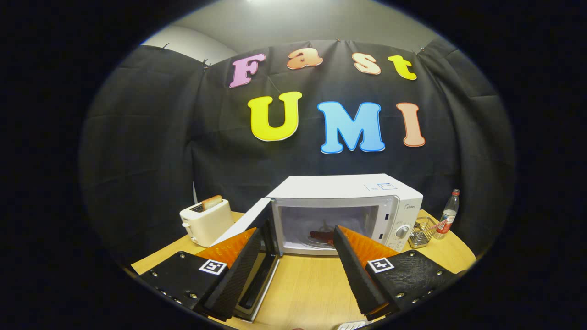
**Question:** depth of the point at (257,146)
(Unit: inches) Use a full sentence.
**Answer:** The point at (257,146) is at a depth of 30 inches.

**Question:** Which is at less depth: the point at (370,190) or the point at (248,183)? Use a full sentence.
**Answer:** Measured from the camera, the closer of the point at (370,190) and the point at (248,183) is the point at (370,190).

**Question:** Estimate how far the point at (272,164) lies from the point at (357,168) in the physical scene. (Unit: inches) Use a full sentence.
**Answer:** The 3D distance between the point at (357,168) and the point at (272,164) comes to 17 inches.

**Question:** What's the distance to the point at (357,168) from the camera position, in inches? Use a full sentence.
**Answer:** In camera coordinates, the point at (357,168) has a depth of 28 inches.

